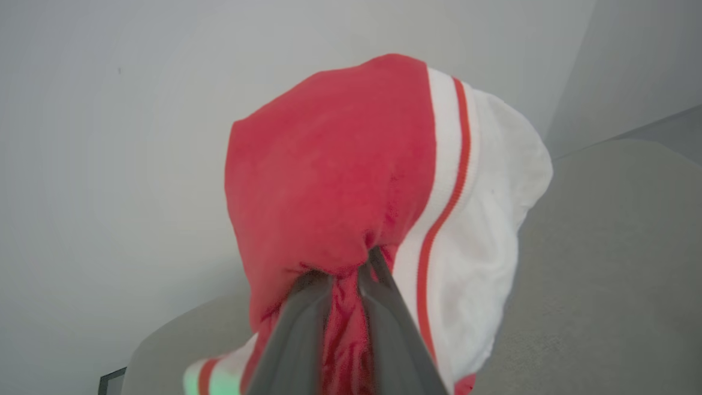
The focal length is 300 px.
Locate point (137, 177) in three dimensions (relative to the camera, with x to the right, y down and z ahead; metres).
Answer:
(-0.332, -0.032, 0.451)

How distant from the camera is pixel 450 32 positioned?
1.415 feet

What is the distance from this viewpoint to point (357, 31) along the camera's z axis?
1.293 ft

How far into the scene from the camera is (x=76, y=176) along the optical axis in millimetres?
418

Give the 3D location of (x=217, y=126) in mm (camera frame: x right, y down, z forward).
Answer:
(-197, -105, 433)

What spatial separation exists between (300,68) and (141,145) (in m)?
0.256

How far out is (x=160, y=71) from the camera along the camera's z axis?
0.359 meters

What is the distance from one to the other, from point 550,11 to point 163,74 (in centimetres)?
57.6

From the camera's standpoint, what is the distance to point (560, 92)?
1.910 feet

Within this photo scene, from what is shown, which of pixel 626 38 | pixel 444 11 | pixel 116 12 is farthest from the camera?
pixel 626 38

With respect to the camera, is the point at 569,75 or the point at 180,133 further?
the point at 569,75

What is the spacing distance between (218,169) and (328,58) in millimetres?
251

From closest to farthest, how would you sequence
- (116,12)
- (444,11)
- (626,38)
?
(116,12) < (444,11) < (626,38)

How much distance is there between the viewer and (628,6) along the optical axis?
48.6 centimetres

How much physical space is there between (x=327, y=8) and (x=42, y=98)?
367mm

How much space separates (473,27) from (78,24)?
502 mm

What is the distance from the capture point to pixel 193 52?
0.355 m

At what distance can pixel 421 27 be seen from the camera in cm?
41.4

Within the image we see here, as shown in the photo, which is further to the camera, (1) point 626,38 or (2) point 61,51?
(1) point 626,38

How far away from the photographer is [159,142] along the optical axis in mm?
425

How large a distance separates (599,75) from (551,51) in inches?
6.68

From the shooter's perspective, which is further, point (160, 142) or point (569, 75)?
point (569, 75)

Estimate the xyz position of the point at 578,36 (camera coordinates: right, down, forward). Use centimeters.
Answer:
(40.1, -28.3, 50.0)
